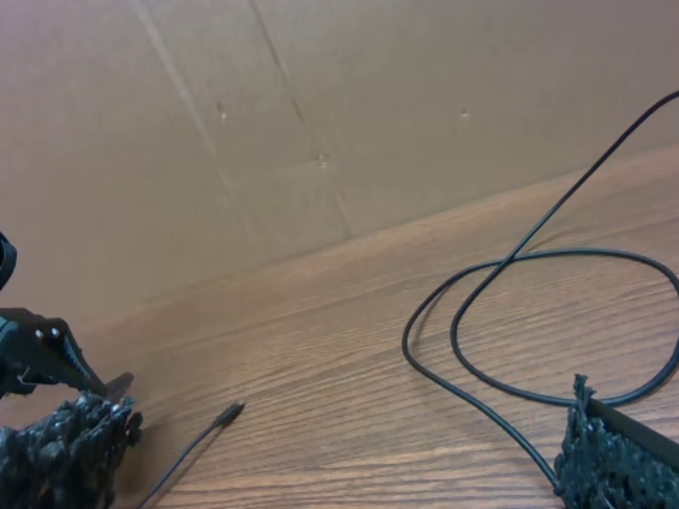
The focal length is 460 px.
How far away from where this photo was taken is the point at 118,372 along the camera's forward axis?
589mm

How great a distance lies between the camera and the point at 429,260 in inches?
20.39

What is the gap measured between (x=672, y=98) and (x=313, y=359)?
18.18 inches

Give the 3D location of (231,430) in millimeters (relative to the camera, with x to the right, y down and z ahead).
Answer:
(-94, 154, 403)

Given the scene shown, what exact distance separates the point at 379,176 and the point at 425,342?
0.28 metres

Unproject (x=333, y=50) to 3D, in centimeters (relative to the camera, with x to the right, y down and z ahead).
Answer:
(-0.7, -24.6, 55.0)

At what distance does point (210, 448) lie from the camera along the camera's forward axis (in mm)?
392

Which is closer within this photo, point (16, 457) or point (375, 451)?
point (16, 457)

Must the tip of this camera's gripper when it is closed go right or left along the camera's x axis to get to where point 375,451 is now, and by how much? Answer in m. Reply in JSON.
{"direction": "right", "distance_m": 0.024}

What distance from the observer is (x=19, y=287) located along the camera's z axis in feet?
2.66

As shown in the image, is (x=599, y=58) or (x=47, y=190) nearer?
(x=599, y=58)

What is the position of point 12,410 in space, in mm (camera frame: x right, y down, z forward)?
(-437, 209, 617)

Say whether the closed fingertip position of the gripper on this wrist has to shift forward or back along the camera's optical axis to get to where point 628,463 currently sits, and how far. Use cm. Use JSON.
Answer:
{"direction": "back", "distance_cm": 2.1}

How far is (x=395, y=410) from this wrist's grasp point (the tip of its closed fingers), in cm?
26.7

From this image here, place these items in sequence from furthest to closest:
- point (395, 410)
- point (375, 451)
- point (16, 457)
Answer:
point (395, 410), point (375, 451), point (16, 457)

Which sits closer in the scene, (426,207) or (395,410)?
(395,410)

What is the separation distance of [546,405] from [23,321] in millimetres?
370

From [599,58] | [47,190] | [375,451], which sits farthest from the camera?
[47,190]

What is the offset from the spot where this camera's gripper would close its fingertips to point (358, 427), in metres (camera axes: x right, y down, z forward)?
(0.013, 0.096, 0.250)

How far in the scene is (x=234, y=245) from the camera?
700 mm

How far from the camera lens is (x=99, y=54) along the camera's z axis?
59.8cm

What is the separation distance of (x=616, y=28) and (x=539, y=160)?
0.16 m

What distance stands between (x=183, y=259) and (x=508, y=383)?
21.72 inches

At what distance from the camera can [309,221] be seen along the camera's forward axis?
2.171 ft

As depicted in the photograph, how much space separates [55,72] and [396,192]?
48.7 cm

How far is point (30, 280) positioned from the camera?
2.626ft

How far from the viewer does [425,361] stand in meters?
0.38
